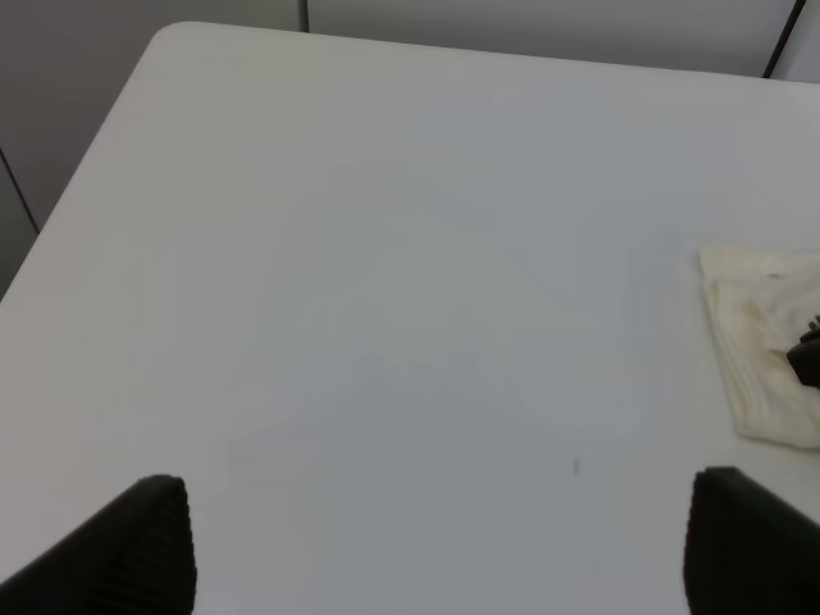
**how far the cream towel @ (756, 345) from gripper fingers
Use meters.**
0.368

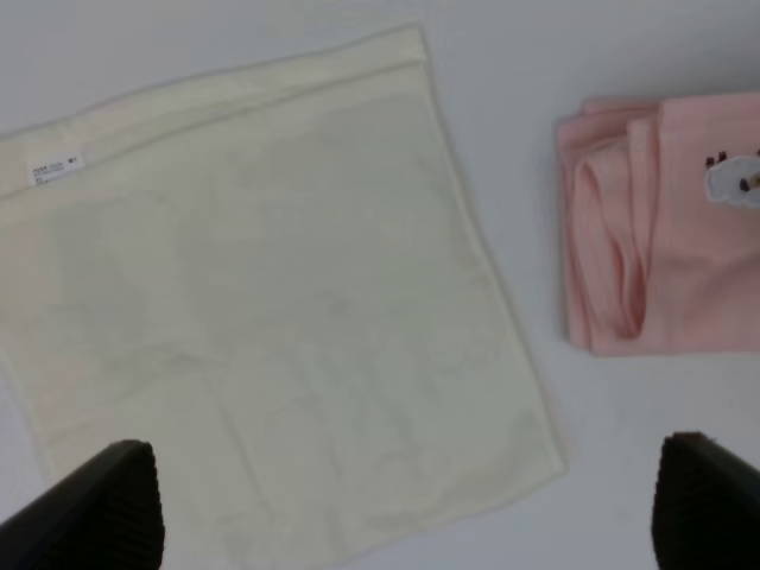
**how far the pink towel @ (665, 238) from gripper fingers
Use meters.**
0.281

